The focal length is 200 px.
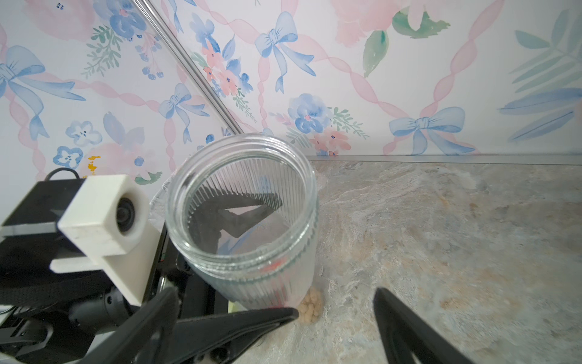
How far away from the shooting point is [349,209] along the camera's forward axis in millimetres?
521

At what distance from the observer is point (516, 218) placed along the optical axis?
13.29 inches

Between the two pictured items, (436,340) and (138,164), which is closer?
(436,340)

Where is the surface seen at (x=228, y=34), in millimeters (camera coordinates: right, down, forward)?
(-147, -409, 604)

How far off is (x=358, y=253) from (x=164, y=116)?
2.520 ft

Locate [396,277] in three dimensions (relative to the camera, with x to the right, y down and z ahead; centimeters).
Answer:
(21.9, 16.4, 37.5)

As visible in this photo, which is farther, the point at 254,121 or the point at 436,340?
the point at 254,121

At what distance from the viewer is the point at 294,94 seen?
0.629 m

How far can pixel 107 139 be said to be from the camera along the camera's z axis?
0.642 metres

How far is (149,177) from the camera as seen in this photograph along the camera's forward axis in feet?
2.387

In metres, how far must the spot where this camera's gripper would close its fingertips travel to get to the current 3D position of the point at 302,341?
0.379

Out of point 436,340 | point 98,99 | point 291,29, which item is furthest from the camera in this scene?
point 98,99

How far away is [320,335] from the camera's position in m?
0.381

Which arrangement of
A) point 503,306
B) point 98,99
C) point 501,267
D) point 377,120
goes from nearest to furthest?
point 503,306, point 501,267, point 377,120, point 98,99

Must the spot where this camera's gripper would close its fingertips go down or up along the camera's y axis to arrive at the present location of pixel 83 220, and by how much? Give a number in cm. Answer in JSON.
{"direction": "up", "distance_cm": 3.4}

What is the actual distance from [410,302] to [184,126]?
2.791 ft

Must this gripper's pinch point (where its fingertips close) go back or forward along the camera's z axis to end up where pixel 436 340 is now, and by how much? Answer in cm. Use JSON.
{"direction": "back", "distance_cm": 3.3}

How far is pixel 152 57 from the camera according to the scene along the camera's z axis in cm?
72.2

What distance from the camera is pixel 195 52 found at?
74.6cm

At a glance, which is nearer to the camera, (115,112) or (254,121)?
(115,112)

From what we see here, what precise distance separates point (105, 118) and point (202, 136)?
1.035ft

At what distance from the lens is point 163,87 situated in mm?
751

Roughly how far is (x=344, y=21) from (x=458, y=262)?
1.543 ft

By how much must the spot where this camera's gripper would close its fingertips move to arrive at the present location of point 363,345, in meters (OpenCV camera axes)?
(0.142, 0.203, 0.243)

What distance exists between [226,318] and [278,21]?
22.69 inches

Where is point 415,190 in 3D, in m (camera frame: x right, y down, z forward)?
(0.311, 0.018, 0.460)

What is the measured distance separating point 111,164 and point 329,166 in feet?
2.297
